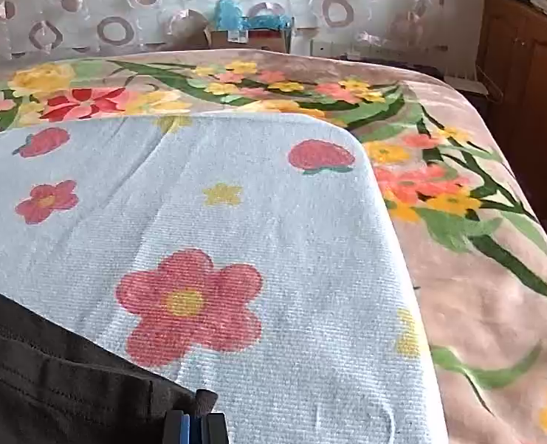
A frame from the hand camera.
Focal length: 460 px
Checking: how far is the spot at pixel 481,48 from my camera right now?
Options: 3.47 m | 1.73 m
1.73 m
how far apart the spot at pixel 90,60 and the spot at pixel 340,249
Options: 1.25 m | 2.48 m | 4.93 m
1.25 m
Between the spot at pixel 90,60 and the spot at pixel 333,14, which is at greater depth?
Options: the spot at pixel 90,60 | the spot at pixel 333,14
the spot at pixel 333,14
Distance, the spot at pixel 500,88 to the spot at pixel 525,0?
Options: 0.39 m | 0.77 m
0.39 m
Give me the difference in range between the spot at pixel 500,88 and the spot at pixel 293,304, the first being farther.
Options: 1.44 m | 3.00 m
1.44 m
As seen in the photo, which lies farther from the camera: the spot at pixel 525,0 or the spot at pixel 340,249?
Options: the spot at pixel 525,0 | the spot at pixel 340,249
the spot at pixel 525,0
